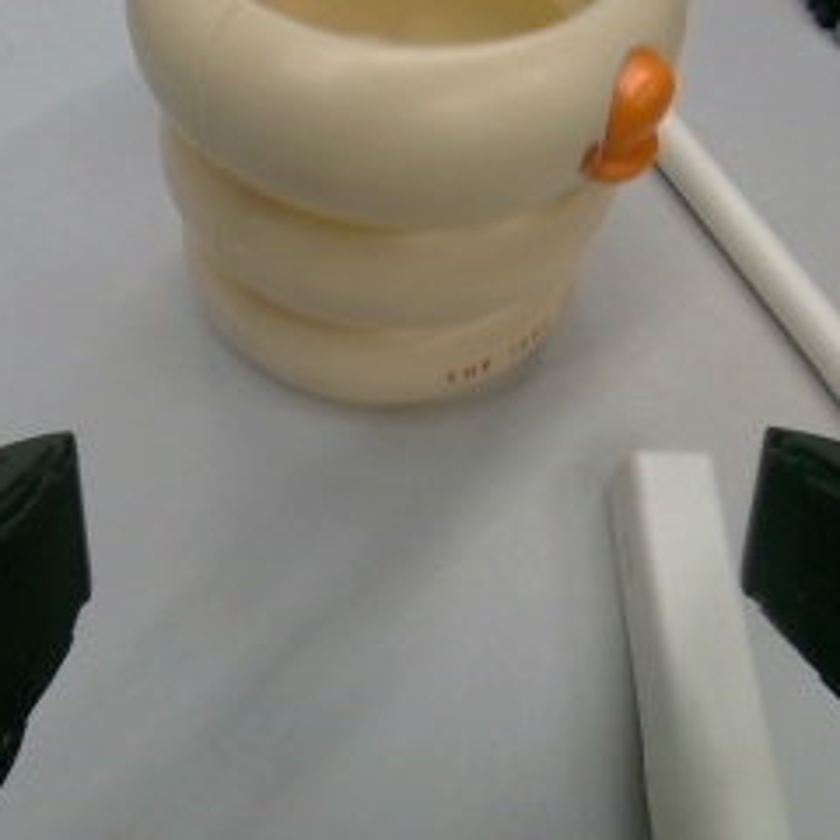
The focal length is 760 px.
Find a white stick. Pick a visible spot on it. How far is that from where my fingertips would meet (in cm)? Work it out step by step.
Where the fingertips would meet: pixel (401, 470), depth ≈ 11.4 cm
White stick: pixel (715, 796), depth ≈ 13.8 cm
Forward = object depth - fingertip depth = 13.8 - 11.4 = 2.4 cm
Right of the fingertips ≈ 6.0 cm
Down from the fingertips ≈ 6.1 cm
Straight-line distance = √(forward² + right² + down²) = √(2.4² + 6.0² + 6.1²) = 8.9 cm
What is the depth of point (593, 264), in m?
0.22
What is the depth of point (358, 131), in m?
0.12
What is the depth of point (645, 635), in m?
0.16
